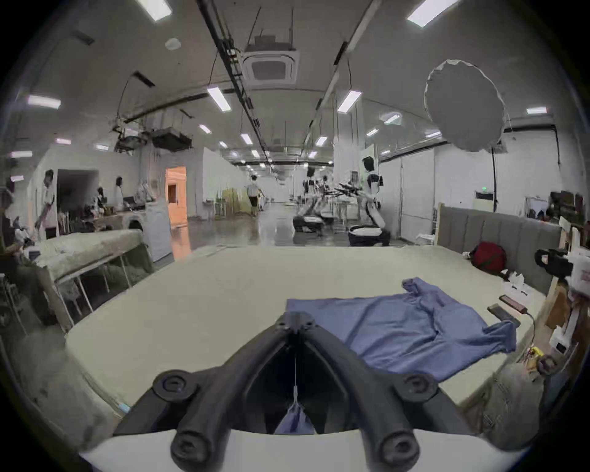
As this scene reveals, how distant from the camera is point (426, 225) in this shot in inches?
99.40

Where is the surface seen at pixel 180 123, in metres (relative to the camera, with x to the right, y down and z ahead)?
(-4.519, -4.488, 4.969)

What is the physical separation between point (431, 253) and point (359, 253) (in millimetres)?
587

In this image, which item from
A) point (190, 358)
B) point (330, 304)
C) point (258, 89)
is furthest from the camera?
point (258, 89)

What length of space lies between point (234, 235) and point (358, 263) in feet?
12.546

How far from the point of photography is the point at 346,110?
13.002ft

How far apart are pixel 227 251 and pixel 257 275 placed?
18.14 inches

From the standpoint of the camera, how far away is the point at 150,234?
1.915 metres

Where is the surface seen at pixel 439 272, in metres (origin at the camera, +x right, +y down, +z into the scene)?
(0.765, 0.189, 0.709)

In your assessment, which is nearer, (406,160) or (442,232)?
(442,232)

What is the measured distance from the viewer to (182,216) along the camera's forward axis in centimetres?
638.9

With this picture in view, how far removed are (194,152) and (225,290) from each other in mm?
7465

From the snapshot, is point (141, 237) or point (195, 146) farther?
point (195, 146)

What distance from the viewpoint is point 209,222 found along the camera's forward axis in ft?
19.742

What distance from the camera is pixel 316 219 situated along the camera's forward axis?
412.3 cm

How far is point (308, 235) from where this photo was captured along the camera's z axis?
4010 millimetres

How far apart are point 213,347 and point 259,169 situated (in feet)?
26.848

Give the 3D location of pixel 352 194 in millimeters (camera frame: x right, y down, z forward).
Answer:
(949, -701, 2774)

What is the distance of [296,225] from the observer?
410.8 centimetres

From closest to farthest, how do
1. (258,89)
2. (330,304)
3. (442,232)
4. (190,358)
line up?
1. (190,358)
2. (330,304)
3. (442,232)
4. (258,89)

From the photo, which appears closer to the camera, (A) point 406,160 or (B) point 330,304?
(B) point 330,304

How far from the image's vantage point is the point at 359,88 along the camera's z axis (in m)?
4.464

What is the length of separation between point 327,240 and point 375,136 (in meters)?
6.260
